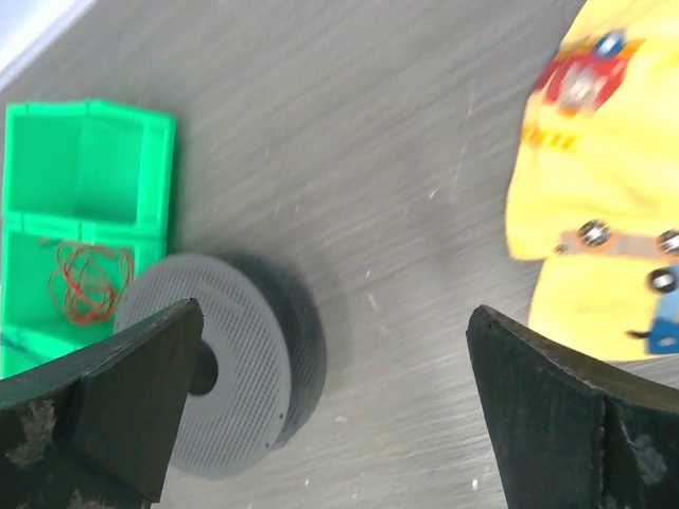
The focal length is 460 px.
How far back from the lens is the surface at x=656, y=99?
28.5 cm.
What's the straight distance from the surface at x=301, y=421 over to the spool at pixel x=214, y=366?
10.1 cm.
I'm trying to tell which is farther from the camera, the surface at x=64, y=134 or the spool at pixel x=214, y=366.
The surface at x=64, y=134.
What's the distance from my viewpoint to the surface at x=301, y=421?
43.0 cm.
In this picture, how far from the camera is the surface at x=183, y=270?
40.3 cm.
